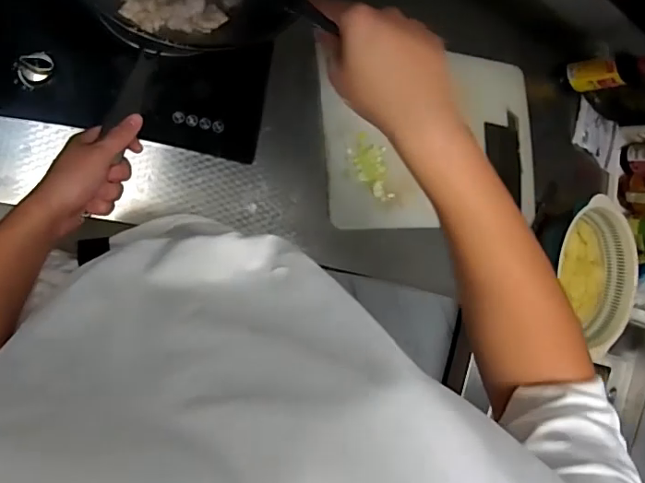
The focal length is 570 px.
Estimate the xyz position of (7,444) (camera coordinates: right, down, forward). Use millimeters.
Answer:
(-152, 98, 234)

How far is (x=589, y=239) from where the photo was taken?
1004mm

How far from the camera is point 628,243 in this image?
3.186 ft

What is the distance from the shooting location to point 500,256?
401mm

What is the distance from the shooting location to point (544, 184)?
1.00 m

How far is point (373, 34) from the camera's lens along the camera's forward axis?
1.317 ft

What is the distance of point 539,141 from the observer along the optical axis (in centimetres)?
99.8

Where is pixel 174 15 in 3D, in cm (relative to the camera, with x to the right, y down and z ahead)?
(-15.6, -27.2, 62.0)

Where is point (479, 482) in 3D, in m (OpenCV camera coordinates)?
(0.080, 0.109, 0.247)

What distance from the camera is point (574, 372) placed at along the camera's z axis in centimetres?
40.0

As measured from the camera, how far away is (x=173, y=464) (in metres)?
0.23

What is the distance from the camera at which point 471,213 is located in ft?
1.32
